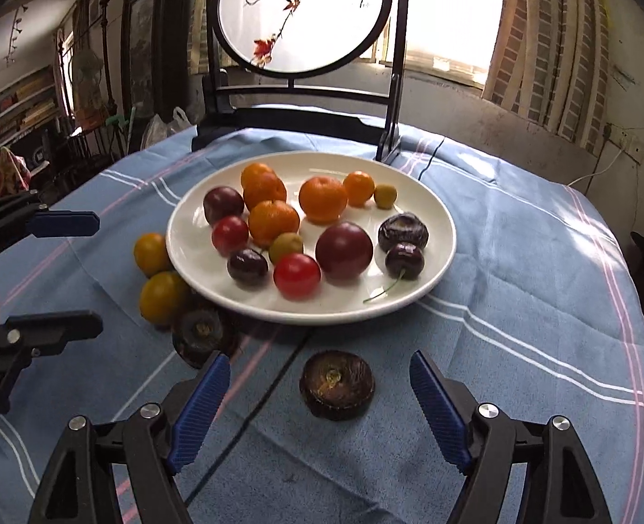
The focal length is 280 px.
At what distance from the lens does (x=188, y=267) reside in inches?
7.35

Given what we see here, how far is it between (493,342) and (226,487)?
8.00 inches

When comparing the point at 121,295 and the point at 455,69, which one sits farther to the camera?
the point at 455,69

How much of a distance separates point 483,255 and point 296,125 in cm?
34.8

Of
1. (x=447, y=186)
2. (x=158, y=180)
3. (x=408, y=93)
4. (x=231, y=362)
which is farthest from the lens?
(x=408, y=93)

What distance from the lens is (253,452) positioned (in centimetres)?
12.2

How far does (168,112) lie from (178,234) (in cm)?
131.9

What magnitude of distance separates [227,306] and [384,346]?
0.336 ft

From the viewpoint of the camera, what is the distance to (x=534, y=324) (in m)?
0.188

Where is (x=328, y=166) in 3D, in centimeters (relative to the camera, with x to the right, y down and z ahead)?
(0.8, -11.8, 33.2)

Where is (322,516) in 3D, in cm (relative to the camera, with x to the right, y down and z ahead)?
(0.0, 12.5, 9.7)

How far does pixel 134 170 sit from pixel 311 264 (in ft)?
1.335

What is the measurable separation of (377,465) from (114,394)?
6.73 inches

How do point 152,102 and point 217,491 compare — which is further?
point 152,102

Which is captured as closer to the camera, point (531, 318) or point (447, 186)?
point (531, 318)

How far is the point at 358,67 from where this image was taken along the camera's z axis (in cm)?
91.0

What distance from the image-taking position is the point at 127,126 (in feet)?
4.541

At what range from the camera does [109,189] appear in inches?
13.54

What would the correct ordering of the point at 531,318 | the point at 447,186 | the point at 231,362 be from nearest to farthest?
the point at 231,362 < the point at 531,318 < the point at 447,186

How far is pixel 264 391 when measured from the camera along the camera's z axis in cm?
15.1

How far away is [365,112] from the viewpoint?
3.301 feet

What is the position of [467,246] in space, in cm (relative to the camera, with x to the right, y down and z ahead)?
(14.9, -1.8, 26.1)

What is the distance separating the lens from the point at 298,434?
0.432ft
